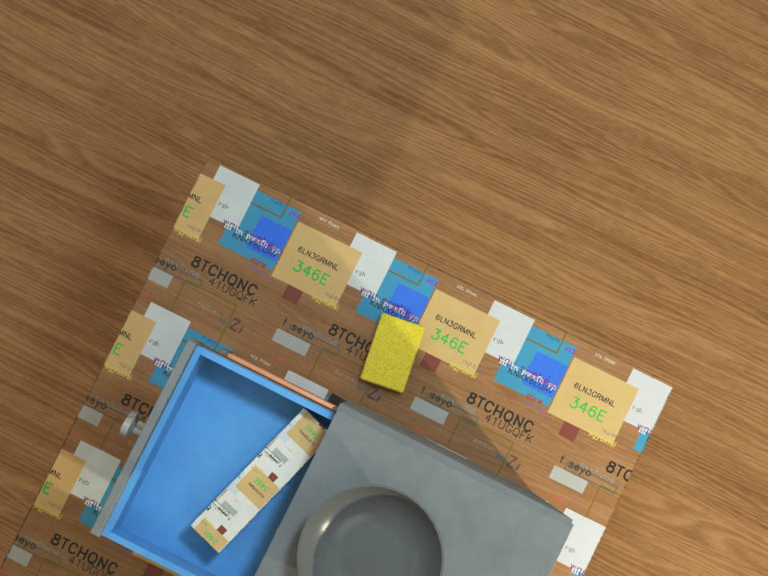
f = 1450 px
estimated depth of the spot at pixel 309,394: 2.14 m
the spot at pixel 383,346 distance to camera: 2.20 m
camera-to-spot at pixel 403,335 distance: 2.20 m
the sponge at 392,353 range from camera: 2.20 m
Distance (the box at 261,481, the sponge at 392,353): 0.46 m
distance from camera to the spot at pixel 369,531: 1.73 m
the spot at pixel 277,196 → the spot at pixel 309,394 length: 0.32 m
